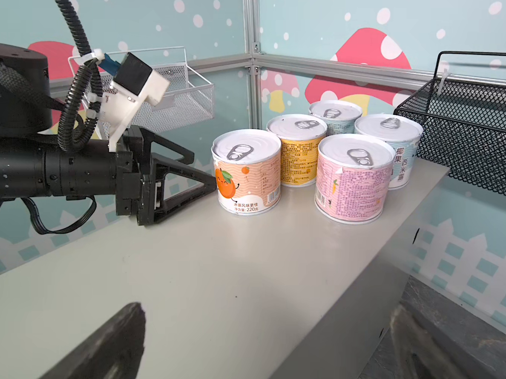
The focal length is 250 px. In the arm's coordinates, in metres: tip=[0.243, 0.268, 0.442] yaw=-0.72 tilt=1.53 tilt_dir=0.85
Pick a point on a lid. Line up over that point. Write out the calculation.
Lid: at (295, 126)
Spot straight below the gripper: below the picture
Offset right in the picture ~ 0.039 m
Offset up in the picture ~ 0.248 m
Picture right, in the arm's axes = (cos(yaw), sin(yaw)) = (cos(-0.72), sin(-0.72)) = (0.752, -0.659)
Picture up, in the arm's axes = (-sin(yaw), cos(yaw)) = (0.659, 0.752)
Move = offset right * picture right + offset up * picture up = 0.039 * (0.752, -0.659) + 0.248 * (0.659, 0.752) = (0.193, 0.161) m
New position = tip + move = (0.243, 0.268) + (0.193, 0.161) = (0.436, 0.429) m
Length of the move = sqrt(0.193**2 + 0.161**2) = 0.251 m
Lined up already (within 0.02 m)? 0.251 >= 0.02, so no
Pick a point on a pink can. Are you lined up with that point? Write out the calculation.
Pink can: at (355, 156)
Spot straight below the gripper: below the picture
Offset right in the picture ~ 0.090 m
Offset up in the picture ~ 0.166 m
Picture right, in the arm's axes = (cos(yaw), sin(yaw)) = (cos(-0.72), sin(-0.72)) = (0.752, -0.659)
Picture up, in the arm's axes = (-sin(yaw), cos(yaw)) = (0.659, 0.752)
Move = offset right * picture right + offset up * picture up = 0.090 * (0.752, -0.659) + 0.166 * (0.659, 0.752) = (0.177, 0.066) m
New position = tip + move = (0.243, 0.268) + (0.177, 0.066) = (0.420, 0.334) m
Length of the move = sqrt(0.177**2 + 0.066**2) = 0.189 m
Lined up (within 0.02 m)? 0.189 >= 0.02, so no
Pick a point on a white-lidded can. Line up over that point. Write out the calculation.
White-lidded can: at (247, 150)
Spot straight below the gripper: below the picture
Offset right in the picture ~ -0.018 m
Offset up in the picture ~ 0.185 m
Picture right, in the arm's axes = (cos(yaw), sin(yaw)) = (cos(-0.72), sin(-0.72)) = (0.752, -0.659)
Picture up, in the arm's axes = (-sin(yaw), cos(yaw)) = (0.659, 0.752)
Move = offset right * picture right + offset up * picture up = -0.018 * (0.752, -0.659) + 0.185 * (0.659, 0.752) = (0.108, 0.151) m
New position = tip + move = (0.243, 0.268) + (0.108, 0.151) = (0.351, 0.419) m
Length of the move = sqrt(0.108**2 + 0.151**2) = 0.186 m
Lined up already (within 0.02 m)? 0.186 >= 0.02, so no
